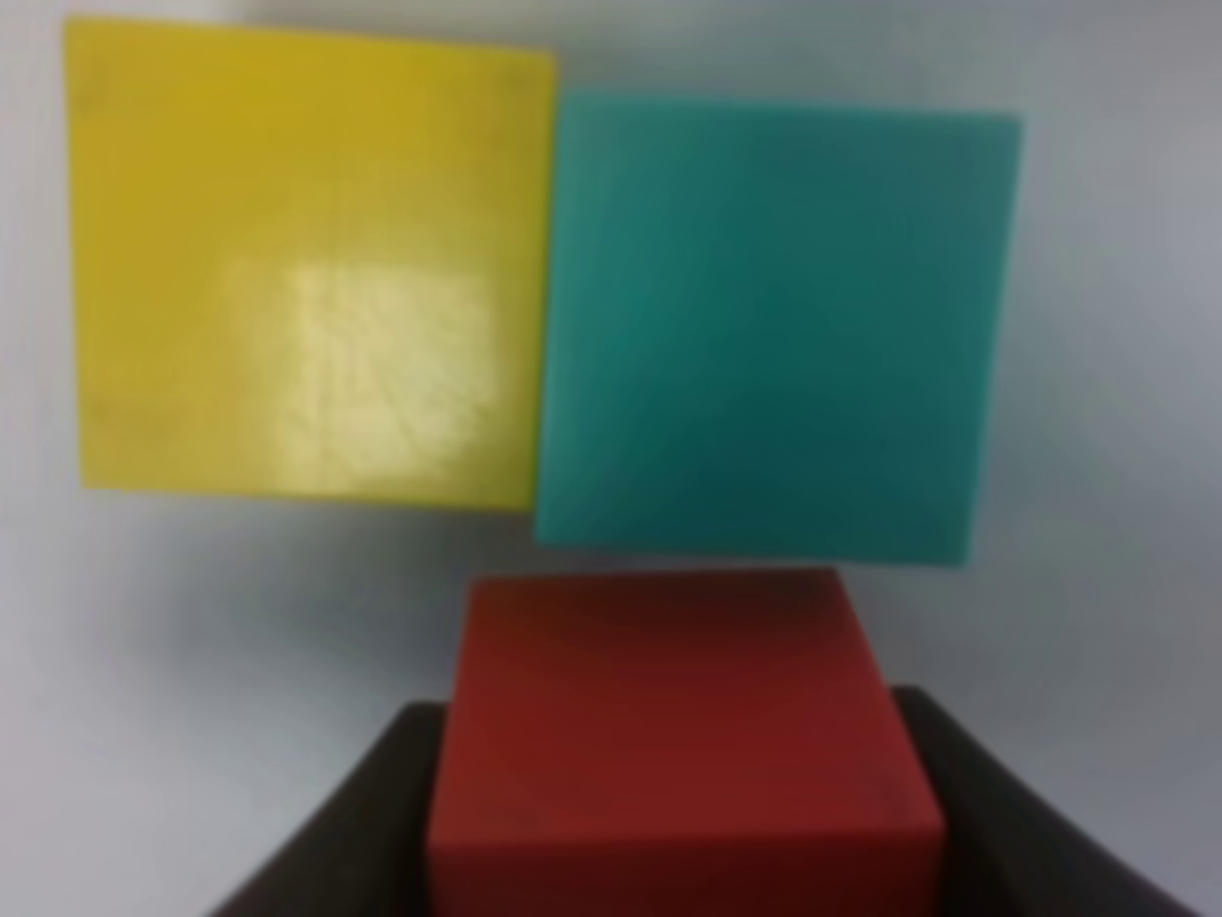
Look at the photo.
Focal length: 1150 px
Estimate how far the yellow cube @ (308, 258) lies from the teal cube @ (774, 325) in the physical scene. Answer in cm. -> 3.9 cm
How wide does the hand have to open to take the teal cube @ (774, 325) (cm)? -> 3.7 cm
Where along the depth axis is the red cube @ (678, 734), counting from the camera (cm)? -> 10.0 cm
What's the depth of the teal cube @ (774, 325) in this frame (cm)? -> 9.4 cm
